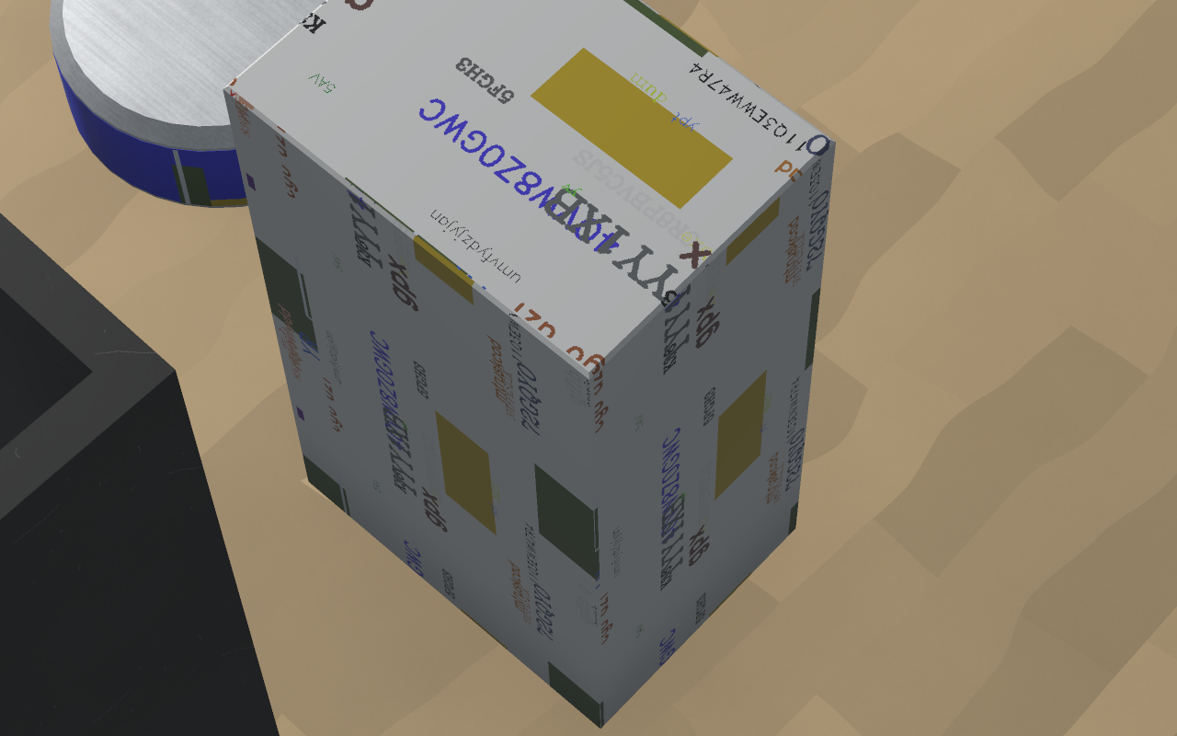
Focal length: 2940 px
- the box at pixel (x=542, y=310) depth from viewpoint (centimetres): 53.8
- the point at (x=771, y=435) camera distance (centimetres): 64.0
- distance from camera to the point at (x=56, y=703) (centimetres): 51.8
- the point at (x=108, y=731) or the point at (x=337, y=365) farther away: point at (x=337, y=365)
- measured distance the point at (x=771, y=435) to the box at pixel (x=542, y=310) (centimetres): 11.6
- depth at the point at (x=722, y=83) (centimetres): 56.2
